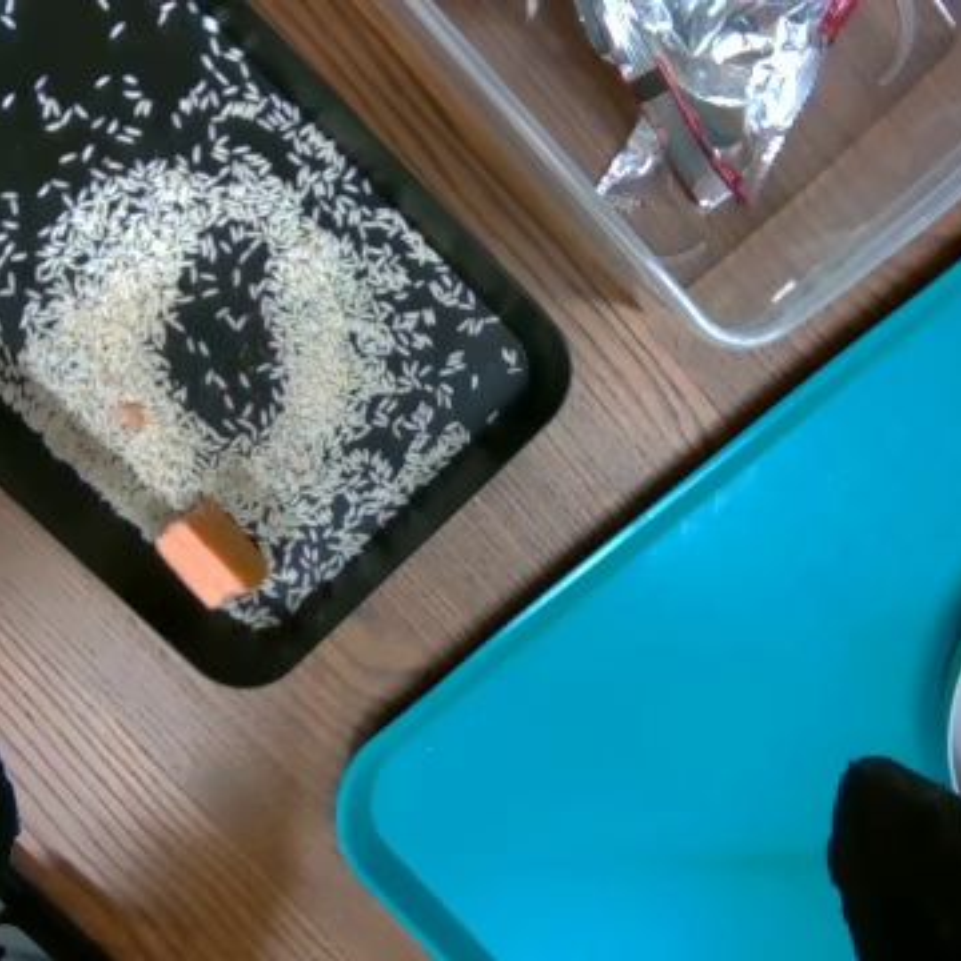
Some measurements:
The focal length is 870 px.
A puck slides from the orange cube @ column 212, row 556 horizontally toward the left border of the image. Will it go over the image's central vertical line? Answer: no
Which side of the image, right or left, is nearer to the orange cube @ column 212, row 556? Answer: left
